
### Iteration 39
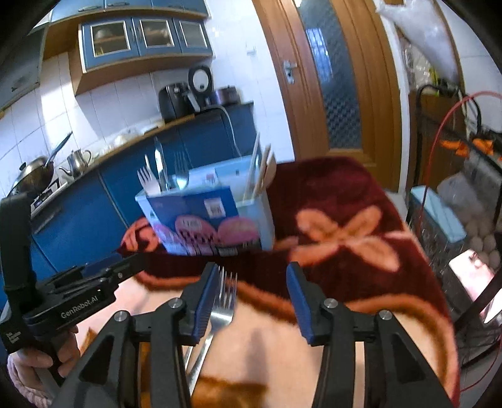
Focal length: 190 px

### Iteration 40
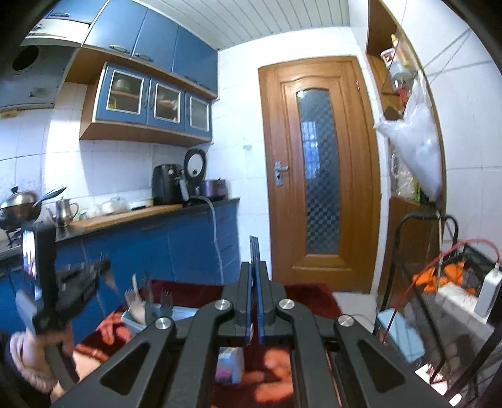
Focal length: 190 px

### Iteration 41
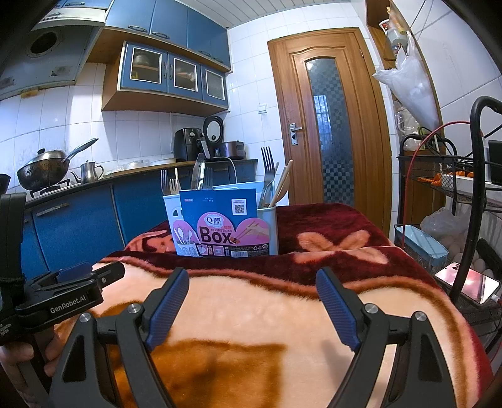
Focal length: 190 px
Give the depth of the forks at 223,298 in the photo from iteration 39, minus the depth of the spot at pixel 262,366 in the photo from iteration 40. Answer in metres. -0.061
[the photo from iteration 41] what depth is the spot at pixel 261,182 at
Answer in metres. 0.330
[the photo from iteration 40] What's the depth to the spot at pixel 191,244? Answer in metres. 1.132
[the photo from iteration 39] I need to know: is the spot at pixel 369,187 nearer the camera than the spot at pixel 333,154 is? Yes.
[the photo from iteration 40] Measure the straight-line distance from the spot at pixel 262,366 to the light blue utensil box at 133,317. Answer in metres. 0.243
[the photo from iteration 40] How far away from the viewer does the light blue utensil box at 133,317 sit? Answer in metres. 0.255
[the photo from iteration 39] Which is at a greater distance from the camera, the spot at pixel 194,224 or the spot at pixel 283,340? spot at pixel 194,224
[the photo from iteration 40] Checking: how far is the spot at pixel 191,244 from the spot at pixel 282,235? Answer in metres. 0.709
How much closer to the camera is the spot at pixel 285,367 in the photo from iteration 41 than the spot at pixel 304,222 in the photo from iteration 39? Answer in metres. 0.187
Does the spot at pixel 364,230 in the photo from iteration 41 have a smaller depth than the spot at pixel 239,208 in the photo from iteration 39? No.
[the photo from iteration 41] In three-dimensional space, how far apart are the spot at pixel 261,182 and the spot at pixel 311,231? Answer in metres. 0.139
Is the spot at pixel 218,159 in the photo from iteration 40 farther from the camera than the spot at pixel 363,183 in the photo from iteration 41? Yes.
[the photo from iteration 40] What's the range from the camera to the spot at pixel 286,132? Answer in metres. 1.336
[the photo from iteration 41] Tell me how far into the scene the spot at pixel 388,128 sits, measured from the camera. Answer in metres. 1.047
